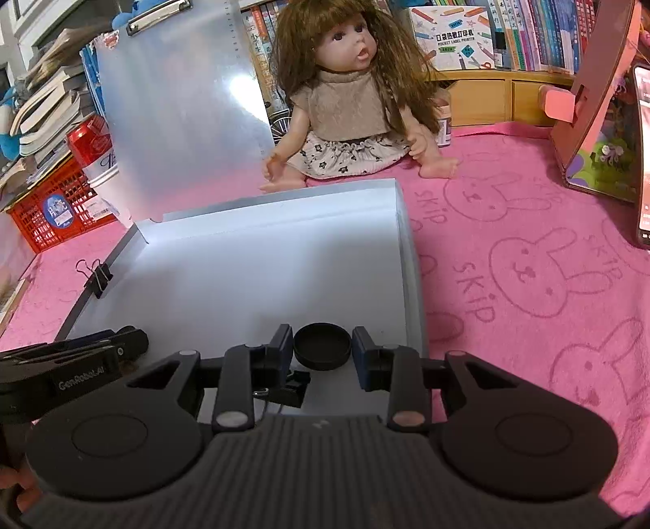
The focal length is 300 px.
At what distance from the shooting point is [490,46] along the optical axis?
296mm

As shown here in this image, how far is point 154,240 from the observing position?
0.32m

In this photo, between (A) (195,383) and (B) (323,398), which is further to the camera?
(B) (323,398)

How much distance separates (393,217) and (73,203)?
559mm

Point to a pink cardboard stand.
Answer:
(597, 102)

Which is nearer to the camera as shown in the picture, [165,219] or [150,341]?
[150,341]

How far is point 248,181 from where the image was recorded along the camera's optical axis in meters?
0.36

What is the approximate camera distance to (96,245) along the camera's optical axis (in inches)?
15.45

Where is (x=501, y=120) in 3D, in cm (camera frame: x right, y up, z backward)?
(26.5, 20.4, -35.5)

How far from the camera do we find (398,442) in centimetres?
4.9

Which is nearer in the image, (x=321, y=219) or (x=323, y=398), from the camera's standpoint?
(x=323, y=398)

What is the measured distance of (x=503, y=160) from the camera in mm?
302

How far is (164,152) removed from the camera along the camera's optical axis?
35.2 cm

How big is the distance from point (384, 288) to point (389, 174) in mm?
168

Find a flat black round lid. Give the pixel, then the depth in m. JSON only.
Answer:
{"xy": [322, 346], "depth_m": 0.174}

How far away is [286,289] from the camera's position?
224 millimetres

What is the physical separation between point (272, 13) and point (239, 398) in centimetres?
44.1

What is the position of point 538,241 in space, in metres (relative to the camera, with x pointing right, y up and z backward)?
(0.179, 0.014, -0.203)

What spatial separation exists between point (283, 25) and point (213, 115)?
6.00 inches
